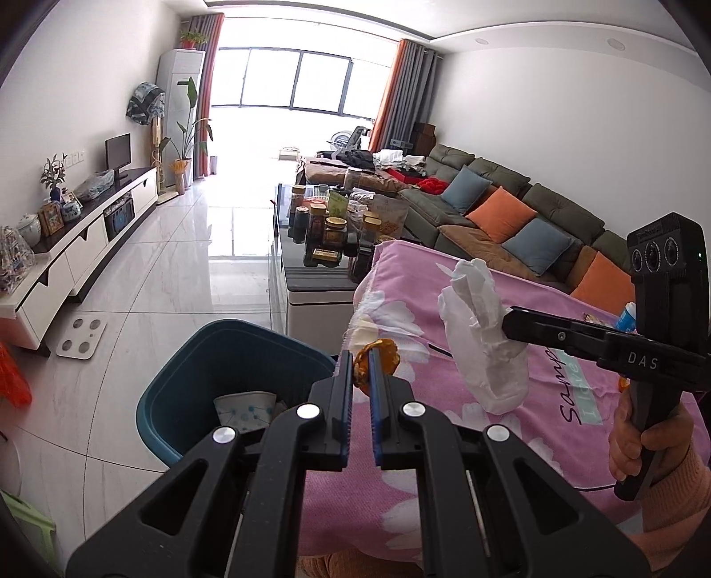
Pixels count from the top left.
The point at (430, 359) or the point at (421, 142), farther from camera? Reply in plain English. The point at (421, 142) lies farther out.
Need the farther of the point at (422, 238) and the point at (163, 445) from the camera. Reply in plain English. My answer is the point at (422, 238).
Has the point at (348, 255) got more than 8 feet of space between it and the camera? No.
